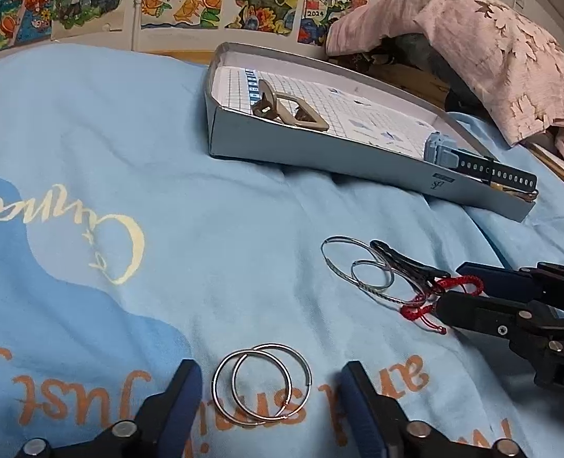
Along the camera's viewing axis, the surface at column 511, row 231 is 23.4 cm out.
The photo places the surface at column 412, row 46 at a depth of 67.6 cm.
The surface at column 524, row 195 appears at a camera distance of 26.7 cm.
